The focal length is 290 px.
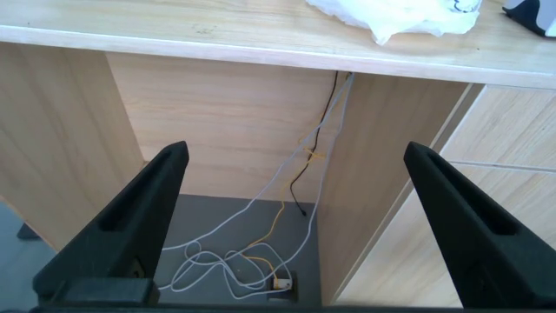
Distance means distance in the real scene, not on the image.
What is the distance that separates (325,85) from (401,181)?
0.483 m

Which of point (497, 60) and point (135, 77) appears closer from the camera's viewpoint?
point (497, 60)

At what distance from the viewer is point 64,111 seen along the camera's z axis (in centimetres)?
75.4

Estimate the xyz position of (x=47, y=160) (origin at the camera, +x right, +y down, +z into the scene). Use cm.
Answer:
(-56.3, 0.2, 71.0)

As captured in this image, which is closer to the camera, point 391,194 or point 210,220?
point 391,194

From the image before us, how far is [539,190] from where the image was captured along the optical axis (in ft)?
1.386

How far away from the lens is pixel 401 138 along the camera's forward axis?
0.562 m

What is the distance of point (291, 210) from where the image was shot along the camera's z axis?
4.402ft

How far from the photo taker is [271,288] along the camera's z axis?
112.7 centimetres

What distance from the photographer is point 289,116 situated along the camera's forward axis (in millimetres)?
1021

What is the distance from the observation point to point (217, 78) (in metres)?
0.932

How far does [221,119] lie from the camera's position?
1052 mm

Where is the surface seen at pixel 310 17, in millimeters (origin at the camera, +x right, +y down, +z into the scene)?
(44, -189, 390)

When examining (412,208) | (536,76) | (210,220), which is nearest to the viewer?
(536,76)

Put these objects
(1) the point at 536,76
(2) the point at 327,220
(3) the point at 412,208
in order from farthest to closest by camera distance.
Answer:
(2) the point at 327,220 > (3) the point at 412,208 > (1) the point at 536,76

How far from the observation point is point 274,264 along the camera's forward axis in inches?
46.63

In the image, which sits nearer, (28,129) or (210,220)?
(28,129)

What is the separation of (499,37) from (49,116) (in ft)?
2.954

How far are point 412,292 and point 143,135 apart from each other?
3.482ft

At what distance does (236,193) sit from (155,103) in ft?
1.799

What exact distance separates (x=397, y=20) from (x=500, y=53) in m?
0.135

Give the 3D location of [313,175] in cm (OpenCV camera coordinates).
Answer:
(14.8, 6.5, 122.4)

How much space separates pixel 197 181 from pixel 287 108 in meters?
0.581
